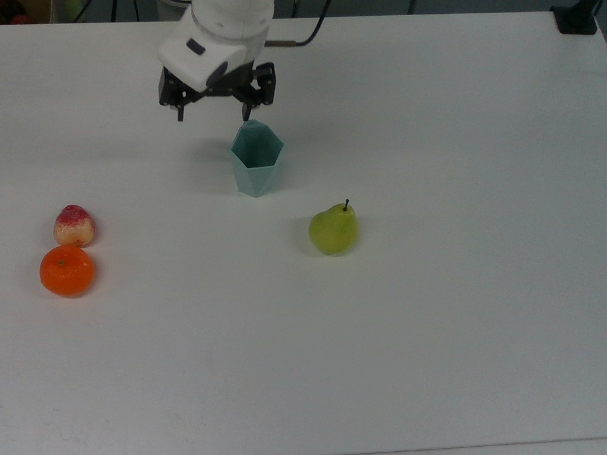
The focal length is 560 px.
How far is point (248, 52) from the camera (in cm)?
61.6
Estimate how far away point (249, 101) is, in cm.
75.5
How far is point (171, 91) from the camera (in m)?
0.72
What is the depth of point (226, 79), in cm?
66.2
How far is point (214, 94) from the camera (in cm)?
73.3
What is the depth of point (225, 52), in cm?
58.9
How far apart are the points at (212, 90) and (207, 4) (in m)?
0.15
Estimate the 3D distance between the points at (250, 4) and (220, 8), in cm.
3.2
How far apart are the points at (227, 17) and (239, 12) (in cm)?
1.4
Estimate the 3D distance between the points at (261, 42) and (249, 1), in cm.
8.2
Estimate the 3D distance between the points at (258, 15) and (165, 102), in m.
0.21
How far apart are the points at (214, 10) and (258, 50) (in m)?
0.08
